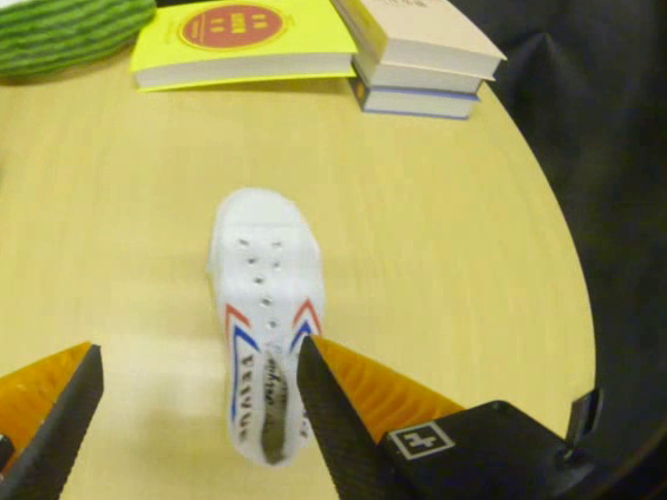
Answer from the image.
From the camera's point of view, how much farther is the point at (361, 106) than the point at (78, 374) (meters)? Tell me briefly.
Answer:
Close to 0.346 m.
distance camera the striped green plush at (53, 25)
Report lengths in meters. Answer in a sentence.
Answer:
I'd estimate 0.271 m.
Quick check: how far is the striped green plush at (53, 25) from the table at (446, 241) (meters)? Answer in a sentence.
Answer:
I'd say 0.522 m.
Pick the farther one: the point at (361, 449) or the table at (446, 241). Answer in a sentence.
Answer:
That would be the table at (446, 241).
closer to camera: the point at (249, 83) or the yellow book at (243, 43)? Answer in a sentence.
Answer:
The yellow book at (243, 43) is the nearer one.
